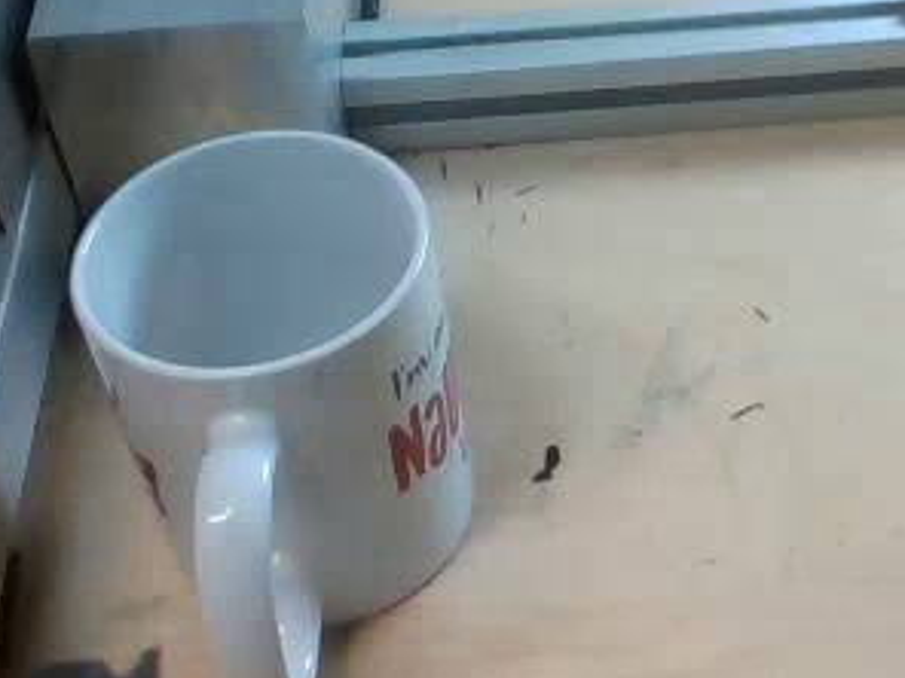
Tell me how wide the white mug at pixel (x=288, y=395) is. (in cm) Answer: approximately 7.5 centimetres
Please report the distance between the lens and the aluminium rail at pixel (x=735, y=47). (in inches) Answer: approximately 22.1 inches
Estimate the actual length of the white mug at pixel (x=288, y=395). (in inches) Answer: approximately 4.7 inches
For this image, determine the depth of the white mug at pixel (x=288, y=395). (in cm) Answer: approximately 40.1 centimetres
